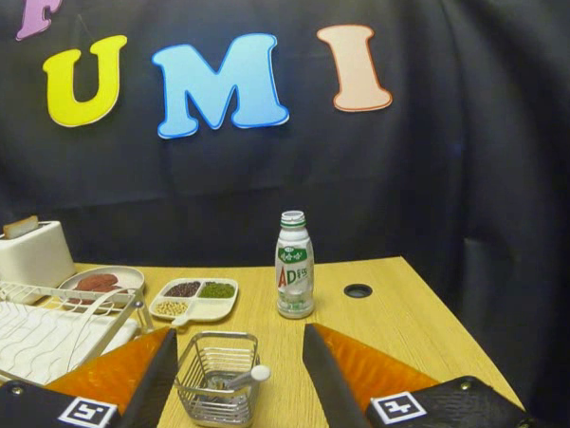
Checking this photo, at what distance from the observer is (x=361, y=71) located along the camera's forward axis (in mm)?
727

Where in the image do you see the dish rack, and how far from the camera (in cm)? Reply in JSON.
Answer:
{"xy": [28, 331], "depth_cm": 36.3}

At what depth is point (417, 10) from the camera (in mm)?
670

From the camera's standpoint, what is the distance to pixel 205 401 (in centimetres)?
24.4

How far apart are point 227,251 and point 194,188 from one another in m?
0.212

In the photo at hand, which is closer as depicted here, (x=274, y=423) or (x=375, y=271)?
(x=274, y=423)

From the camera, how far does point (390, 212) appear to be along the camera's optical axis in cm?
81.2

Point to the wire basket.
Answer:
[216,391]

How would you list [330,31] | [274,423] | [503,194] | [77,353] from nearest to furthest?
[274,423] → [77,353] → [503,194] → [330,31]

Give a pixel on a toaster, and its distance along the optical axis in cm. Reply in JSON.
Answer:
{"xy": [26, 253], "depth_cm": 46.8}

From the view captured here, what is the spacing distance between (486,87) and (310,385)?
84.1 centimetres

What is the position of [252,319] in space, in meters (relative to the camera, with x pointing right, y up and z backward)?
(-0.050, -0.202, -0.491)

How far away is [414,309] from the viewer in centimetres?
47.9

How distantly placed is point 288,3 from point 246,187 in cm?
61.8

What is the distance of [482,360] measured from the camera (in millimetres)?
309

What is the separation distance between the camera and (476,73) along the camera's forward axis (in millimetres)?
634

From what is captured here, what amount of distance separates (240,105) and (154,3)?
18.88 inches

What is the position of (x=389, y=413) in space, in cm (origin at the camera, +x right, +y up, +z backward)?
(3.2, -6.4, -6.7)

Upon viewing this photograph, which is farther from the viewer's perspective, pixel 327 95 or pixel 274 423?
pixel 327 95

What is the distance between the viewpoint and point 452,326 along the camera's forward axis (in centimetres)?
40.5
